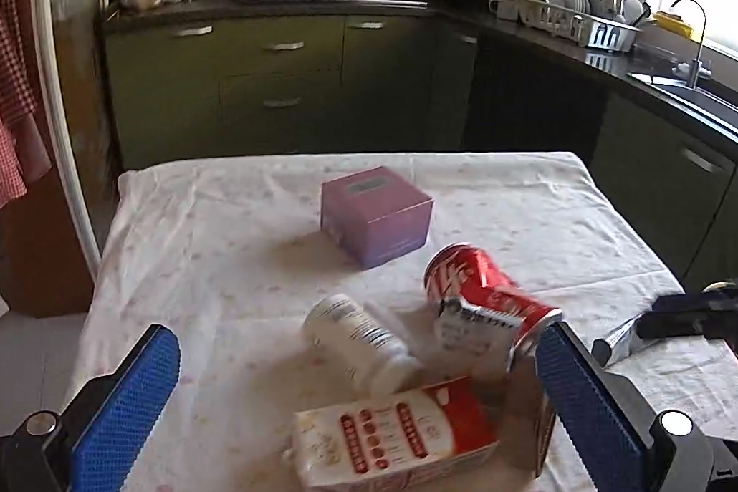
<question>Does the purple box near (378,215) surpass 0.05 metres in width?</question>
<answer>yes</answer>
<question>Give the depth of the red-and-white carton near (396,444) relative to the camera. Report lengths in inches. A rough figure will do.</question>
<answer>Roughly 9 inches.</answer>
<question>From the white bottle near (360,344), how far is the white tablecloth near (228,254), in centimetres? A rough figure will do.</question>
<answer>My estimate is 19 centimetres.</answer>
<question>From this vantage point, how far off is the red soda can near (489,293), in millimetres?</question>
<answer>294 millimetres from the camera.</answer>
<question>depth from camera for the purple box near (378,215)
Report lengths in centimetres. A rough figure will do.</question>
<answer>Looks like 38 centimetres.</answer>
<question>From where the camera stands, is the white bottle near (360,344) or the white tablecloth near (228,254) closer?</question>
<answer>It looks like the white bottle is nearer.</answer>
